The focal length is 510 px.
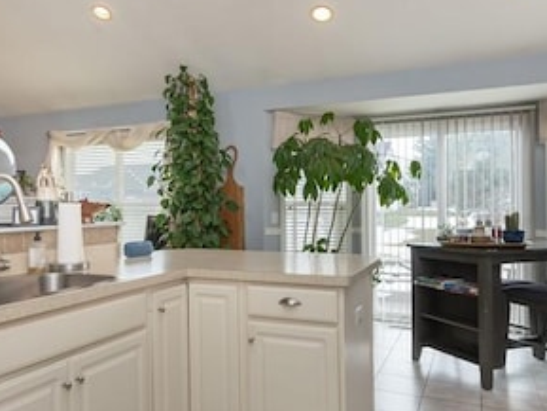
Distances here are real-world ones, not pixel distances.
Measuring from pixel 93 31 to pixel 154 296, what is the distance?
10.1 feet

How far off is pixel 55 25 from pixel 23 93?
66.2 inches

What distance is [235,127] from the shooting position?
16.0ft

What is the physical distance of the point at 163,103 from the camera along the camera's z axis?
531 centimetres

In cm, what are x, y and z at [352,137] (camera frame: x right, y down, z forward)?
(76, -68, 515)

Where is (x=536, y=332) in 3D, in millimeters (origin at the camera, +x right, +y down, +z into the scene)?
(1993, 968, 4117)

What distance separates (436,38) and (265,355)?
2824 millimetres

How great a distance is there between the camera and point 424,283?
12.4 ft

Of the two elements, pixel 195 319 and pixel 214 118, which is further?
pixel 214 118

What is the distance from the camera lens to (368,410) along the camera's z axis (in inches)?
97.2

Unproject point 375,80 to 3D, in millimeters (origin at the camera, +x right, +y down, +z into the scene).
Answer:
(846, -1065, 4423)

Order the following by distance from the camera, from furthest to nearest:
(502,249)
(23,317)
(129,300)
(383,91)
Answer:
(383,91)
(502,249)
(129,300)
(23,317)

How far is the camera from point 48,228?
86.8 inches

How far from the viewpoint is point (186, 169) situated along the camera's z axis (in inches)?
175

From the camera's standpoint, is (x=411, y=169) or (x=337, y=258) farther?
(x=411, y=169)

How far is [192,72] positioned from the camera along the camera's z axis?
4.66m

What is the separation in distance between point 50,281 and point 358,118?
148 inches

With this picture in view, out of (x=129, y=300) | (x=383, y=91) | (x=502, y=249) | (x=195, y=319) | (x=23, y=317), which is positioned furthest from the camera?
(x=383, y=91)

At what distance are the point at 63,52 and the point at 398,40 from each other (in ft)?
9.84

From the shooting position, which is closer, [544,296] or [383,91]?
[544,296]

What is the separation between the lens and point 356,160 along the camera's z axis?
439cm

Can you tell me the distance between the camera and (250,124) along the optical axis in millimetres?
4833

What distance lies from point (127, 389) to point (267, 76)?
3.34m
